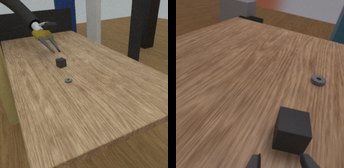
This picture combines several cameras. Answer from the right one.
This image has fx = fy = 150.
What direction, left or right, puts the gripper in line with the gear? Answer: My answer: right.
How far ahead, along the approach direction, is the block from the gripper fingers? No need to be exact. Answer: About 46 millimeters along the axis.
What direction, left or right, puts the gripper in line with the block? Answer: I'm going with right.
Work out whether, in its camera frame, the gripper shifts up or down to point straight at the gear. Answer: That's a move up.
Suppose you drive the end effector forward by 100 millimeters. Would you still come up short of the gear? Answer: Yep
